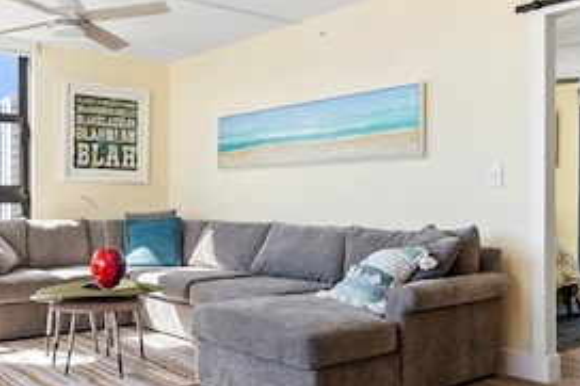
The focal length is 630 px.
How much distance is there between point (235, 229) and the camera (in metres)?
5.26

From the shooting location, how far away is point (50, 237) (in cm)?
499

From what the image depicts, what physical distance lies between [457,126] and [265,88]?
5.95ft

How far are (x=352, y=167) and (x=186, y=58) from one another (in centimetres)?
231

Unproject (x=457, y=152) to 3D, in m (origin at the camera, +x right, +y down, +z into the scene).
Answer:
(1.00, -0.25, 4.24)

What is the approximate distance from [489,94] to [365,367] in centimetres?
195

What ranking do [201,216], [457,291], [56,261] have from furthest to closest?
[201,216], [56,261], [457,291]

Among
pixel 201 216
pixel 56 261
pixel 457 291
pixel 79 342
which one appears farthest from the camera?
pixel 201 216

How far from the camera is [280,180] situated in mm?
5337

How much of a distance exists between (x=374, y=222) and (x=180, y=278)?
1445mm

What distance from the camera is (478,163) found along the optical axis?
414cm

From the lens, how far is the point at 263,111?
5.44 m

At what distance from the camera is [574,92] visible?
311 inches

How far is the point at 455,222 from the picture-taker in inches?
167

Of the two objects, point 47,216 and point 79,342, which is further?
point 47,216

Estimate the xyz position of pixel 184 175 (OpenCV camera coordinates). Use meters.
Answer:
(-1.09, -0.17, 6.25)

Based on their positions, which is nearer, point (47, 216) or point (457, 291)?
point (457, 291)

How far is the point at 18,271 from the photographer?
14.8 feet

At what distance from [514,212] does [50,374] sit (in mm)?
2851

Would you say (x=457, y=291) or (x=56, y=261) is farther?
(x=56, y=261)

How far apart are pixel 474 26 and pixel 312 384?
2509 mm

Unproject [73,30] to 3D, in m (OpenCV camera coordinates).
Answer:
(-1.32, -0.98, 3.66)

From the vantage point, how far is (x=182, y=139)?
6.28 m
